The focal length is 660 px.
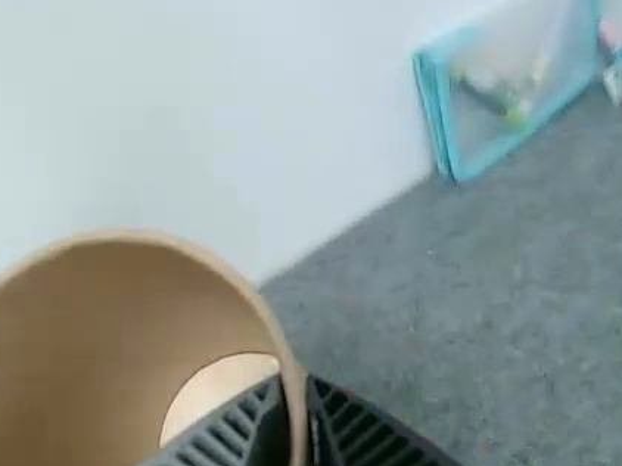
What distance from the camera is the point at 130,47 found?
14.88 inches

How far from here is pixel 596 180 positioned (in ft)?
1.74

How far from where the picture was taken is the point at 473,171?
564 millimetres

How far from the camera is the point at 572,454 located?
36.4cm

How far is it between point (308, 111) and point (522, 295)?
7.82 inches

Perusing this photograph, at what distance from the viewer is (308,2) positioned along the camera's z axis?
43.6 cm

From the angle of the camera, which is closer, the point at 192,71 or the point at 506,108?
the point at 192,71

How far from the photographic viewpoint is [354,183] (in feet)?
1.76

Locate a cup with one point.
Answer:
(61, 404)

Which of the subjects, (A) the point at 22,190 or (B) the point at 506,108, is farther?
(B) the point at 506,108

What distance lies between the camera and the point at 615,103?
59.8 cm

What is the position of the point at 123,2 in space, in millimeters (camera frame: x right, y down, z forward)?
(-97, -119, 361)

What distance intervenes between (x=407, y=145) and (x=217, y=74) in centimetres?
19.0

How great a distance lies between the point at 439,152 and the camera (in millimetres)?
554

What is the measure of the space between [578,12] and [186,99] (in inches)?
14.08

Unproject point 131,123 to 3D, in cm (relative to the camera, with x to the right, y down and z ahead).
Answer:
(-10.5, -6.4, 40.4)

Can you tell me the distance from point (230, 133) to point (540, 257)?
0.24 metres
